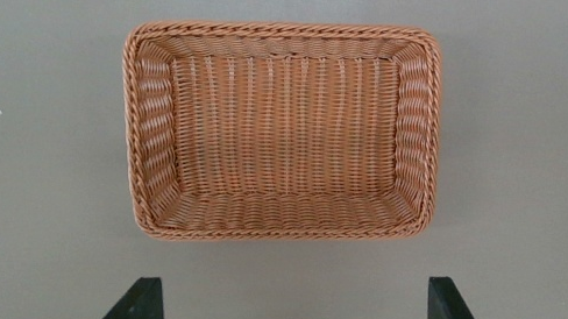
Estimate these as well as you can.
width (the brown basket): 24.0 cm
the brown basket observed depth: 55.4 cm
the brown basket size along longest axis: 34.3 cm
